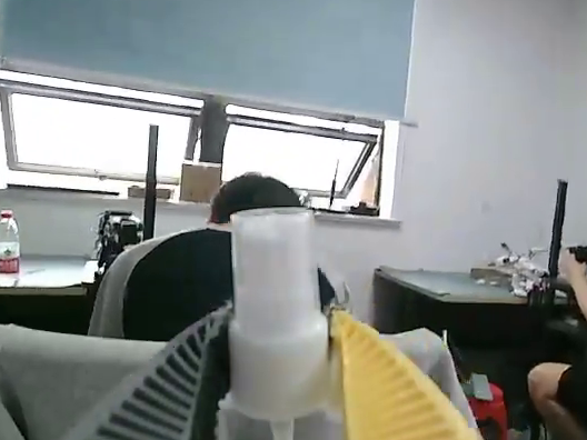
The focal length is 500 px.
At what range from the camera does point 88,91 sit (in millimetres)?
1803

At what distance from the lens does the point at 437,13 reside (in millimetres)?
2223

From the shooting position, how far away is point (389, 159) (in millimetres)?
2221

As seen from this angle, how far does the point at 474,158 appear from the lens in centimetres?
234.4

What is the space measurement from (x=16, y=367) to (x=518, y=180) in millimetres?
2392

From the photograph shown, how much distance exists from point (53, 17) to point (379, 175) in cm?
138.6

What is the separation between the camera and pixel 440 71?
2.255 meters

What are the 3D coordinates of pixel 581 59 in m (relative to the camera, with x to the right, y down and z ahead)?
(1.402, -0.781, 2.445)

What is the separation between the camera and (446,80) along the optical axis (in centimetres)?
226.6

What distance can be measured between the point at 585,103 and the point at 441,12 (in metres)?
0.878

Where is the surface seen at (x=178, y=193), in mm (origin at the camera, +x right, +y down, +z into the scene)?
(-440, -100, 1914)

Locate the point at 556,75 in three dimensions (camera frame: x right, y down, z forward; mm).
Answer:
(1265, -699, 2425)

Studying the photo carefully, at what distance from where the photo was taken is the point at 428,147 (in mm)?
2271

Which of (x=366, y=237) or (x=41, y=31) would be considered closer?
(x=41, y=31)

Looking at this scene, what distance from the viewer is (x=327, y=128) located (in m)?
2.061

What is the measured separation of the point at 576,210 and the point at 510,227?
0.367 metres

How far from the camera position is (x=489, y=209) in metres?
2.390

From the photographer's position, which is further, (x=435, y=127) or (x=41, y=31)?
(x=435, y=127)

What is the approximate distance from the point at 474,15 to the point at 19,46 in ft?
6.135

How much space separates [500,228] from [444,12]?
102.9 cm

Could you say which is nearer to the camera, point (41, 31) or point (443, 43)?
point (41, 31)
